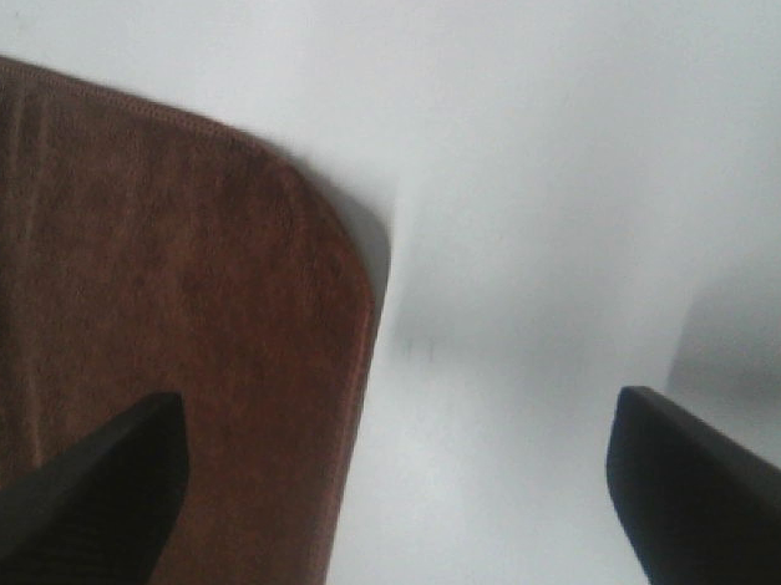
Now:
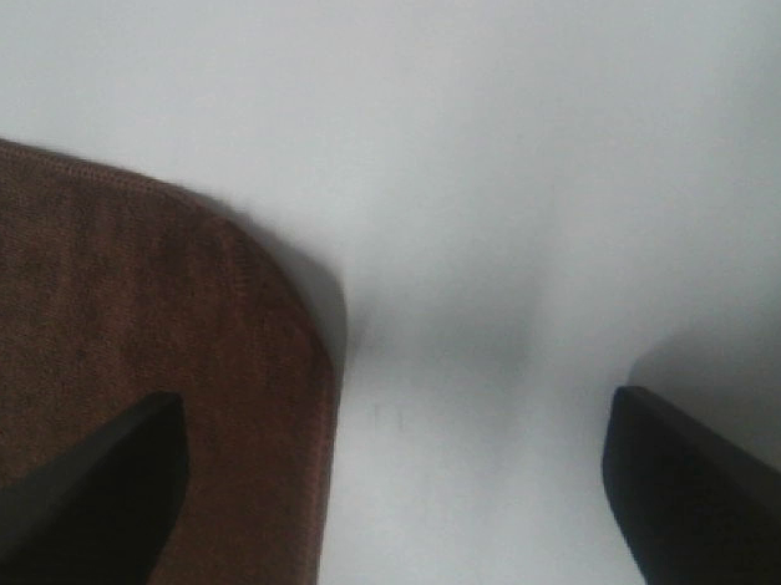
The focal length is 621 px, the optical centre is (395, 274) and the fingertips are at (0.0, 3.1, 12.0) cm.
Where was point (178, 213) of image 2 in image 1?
[243, 155]
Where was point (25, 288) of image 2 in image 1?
[90, 219]
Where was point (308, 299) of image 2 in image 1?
[355, 241]
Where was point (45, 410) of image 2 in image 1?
[101, 334]
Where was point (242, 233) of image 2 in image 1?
[300, 177]
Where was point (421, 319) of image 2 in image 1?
[458, 262]
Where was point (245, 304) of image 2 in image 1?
[298, 243]
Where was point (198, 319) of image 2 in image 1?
[253, 254]
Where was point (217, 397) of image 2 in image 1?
[265, 327]
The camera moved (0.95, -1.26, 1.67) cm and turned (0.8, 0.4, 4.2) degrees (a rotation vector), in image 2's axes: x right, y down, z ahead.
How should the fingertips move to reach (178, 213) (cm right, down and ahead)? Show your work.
Same point in image 1: (243, 155)
Lens distortion: small
Without the rotation = (243, 155) rotated by (-0.8, -0.4, -4.2) degrees = (231, 175)
Shift in x = 231 - 178 = 53 px
Pixels from centre = 231 - 395 = -164 px
Depth = (focal length · move right - pixels from centre · move ahead) / shift = (621 · 0.95 - (-164) · 1.67) / 53 = (589.95 - (-273.88)) / 53 = 863.83 / 53 = 16.3 cm
Right of the camera = (x - centre x) · depth / focal length = (178 - 395) · 16.3 / 621 = -5.7 cm
Down from the camera = (y - centre y) · depth / focal length = (213 - 274) · 16.3 / 621 = -1.6 cm
Offset = (right, down, depth) - fingertips = (-5.7, -1.6, 16.3) - (0.0, 3.1, 12.0) = (-5.7, -4.7, 4.3) cm
Is that point where the fingertips would close? no
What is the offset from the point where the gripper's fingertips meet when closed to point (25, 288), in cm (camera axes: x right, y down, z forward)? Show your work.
Same point in image 1: (90, 219)
Lens distortion: small
Without the rotation = (90, 219) rotated by (-0.8, -0.4, -4.2) degrees = (82, 250)
Shift in x = 82 - 25 = 57 px
Pixels from centre = 82 - 395 = -313 px
Depth = (focal length · move right - pixels from centre · move ahead) / shift = (621 · 0.95 - (-313) · 1.67) / 57 = (589.95 - (-522.71)) / 57 = 1112.66 / 57 = 19.5 cm
Right of the camera ≈ -11.4 cm
Down from the camera ≈ 0.4 cm
Offset = (right, down, depth) - fingertips = (-11.4, 0.4, 19.5) - (0.0, 3.1, 12.0) = (-11.4, -2.7, 7.5) cm
Is that point where the fingertips would close? no
